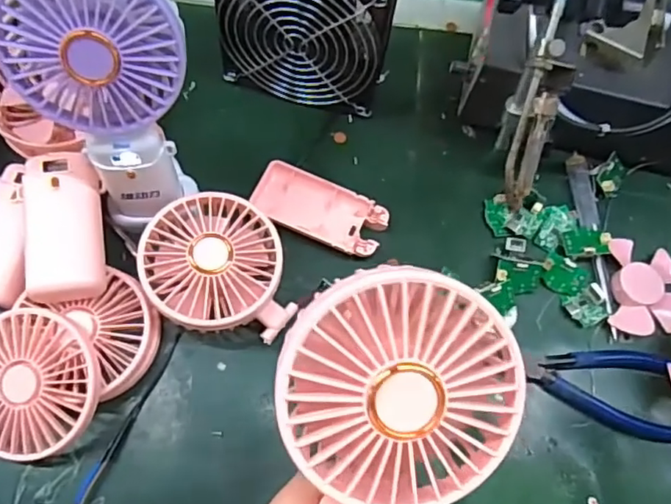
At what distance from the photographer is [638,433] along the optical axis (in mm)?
372

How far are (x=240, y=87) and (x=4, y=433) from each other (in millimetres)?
296

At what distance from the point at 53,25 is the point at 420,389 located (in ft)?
0.777

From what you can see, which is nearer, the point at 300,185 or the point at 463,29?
the point at 300,185

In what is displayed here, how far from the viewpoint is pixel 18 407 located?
13.04 inches

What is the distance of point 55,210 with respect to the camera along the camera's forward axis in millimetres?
347

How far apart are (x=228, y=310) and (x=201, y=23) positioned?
0.235 metres

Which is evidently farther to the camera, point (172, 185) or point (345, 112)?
point (345, 112)

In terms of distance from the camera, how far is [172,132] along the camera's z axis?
0.437 meters

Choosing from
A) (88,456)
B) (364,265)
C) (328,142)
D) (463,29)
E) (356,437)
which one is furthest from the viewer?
(463,29)

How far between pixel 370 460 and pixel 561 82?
21.2cm

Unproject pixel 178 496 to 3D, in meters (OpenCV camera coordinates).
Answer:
(-0.097, 0.150, 0.343)

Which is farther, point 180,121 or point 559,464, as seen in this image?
point 180,121

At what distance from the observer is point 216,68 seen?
1.489 ft

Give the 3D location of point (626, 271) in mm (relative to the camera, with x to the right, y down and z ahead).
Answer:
(204, 14, 406)

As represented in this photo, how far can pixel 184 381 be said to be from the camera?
36.5cm

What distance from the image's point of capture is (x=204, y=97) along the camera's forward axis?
45.2 cm

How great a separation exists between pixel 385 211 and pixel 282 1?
157mm

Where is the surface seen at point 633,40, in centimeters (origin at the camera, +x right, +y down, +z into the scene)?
(19.4, -13.7, 38.0)

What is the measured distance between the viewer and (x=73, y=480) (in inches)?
13.34

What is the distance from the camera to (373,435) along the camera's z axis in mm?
199

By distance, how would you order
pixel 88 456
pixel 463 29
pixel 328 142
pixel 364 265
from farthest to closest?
pixel 463 29 → pixel 328 142 → pixel 364 265 → pixel 88 456

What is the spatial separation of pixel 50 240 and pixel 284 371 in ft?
0.724
